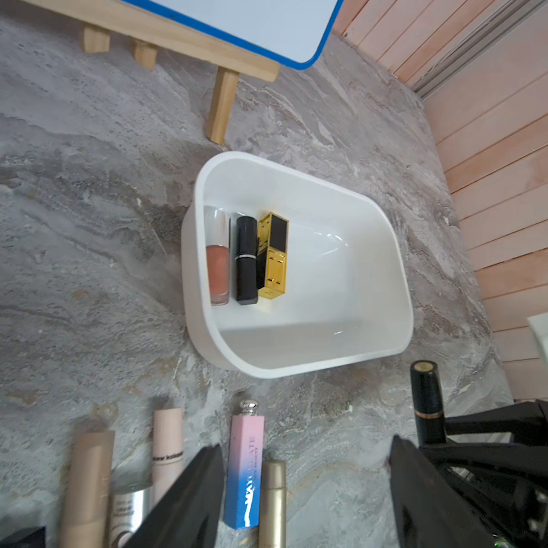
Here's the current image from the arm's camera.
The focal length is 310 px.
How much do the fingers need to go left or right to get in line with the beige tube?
Left: 12.5 centimetres
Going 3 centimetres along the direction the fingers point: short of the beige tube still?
Yes
